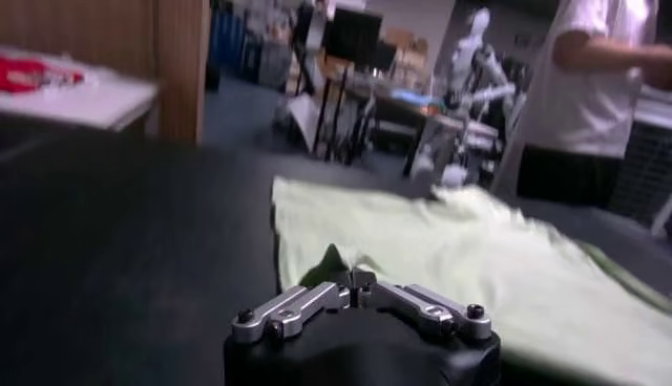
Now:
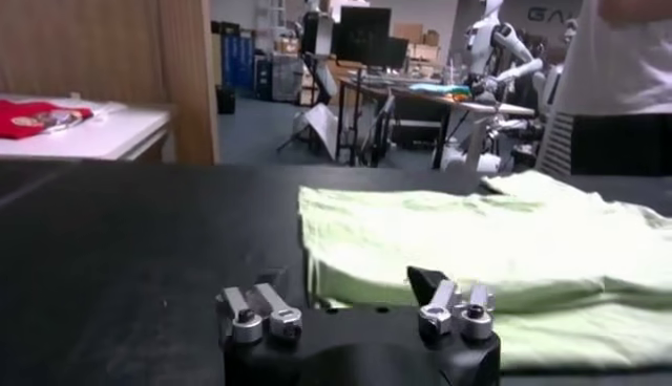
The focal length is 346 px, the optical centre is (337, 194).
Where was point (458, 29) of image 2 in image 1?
[447, 43]
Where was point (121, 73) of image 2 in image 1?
[112, 40]
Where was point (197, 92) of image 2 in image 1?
[188, 72]
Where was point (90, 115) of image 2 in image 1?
[82, 79]
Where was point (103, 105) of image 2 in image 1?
[94, 70]
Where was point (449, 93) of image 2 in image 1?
[426, 105]
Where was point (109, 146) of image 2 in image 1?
[100, 112]
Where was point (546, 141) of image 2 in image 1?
[504, 162]
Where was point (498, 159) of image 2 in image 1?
[464, 172]
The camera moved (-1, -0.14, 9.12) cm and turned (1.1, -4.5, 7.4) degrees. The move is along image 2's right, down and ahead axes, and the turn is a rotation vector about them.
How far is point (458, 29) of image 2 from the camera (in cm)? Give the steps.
In image 1: (447, 43)
Lens distortion: small
Without the rotation = (447, 43) rotated by (-1.1, 4.5, -7.4) degrees = (456, 32)
Disparity in y = 32 - 29 = 3 px, too small to triangulate
Depth by eye ≈ 677.2 cm
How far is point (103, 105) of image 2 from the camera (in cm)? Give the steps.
In image 1: (94, 70)
Lens distortion: small
Without the rotation = (94, 70) rotated by (-1.1, 4.5, -7.4) degrees = (121, 112)
Disparity in x = 121 - 103 = 18 px
Pixels from centre = 121 - 337 = -216 px
Depth = (focal length · move right - pixels from centre · move ahead) / disparity = (346 · (-1) - (-216) · 9.12) / 18 = (-346 - (-1969.92)) / 18 = 1623.92 / 18 = 90.2 cm
